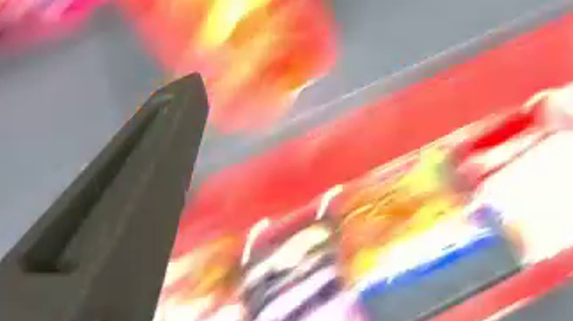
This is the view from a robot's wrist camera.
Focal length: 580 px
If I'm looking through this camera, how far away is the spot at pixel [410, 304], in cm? 65.8 centimetres.
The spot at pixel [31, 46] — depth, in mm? It's 424 millimetres away.
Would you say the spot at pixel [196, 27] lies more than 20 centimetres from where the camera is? yes
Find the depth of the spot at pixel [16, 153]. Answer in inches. Somewhere near 14.7 inches.
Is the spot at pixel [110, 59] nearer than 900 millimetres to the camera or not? yes
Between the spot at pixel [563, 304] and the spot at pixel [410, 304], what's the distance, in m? Best guess: 0.498 metres.
